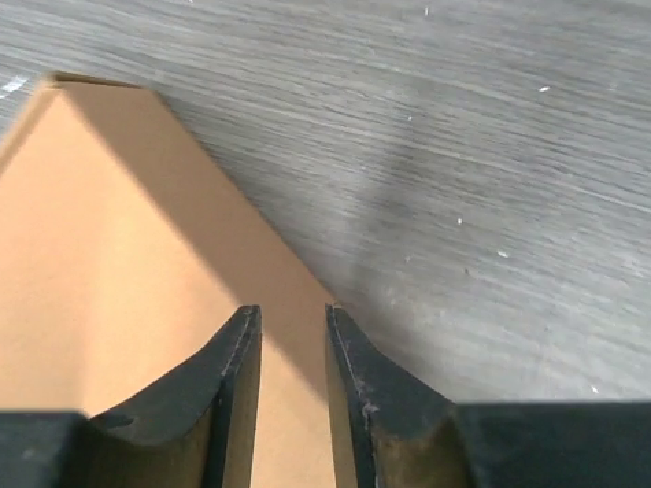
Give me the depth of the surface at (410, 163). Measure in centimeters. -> 22.3 centimeters
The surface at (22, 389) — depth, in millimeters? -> 221 millimeters
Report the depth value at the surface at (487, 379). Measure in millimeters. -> 230 millimeters
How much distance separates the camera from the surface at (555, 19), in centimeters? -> 20.0 centimeters
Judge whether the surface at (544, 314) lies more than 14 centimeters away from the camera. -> yes
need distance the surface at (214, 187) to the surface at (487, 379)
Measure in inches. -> 5.6 inches
